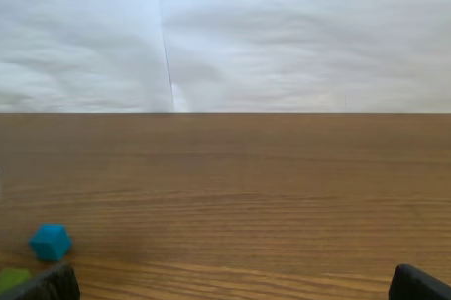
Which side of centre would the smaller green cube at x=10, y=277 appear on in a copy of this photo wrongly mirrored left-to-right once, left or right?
Right.
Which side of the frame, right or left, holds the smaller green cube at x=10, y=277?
Left.
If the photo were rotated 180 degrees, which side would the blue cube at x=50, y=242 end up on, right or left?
Right.
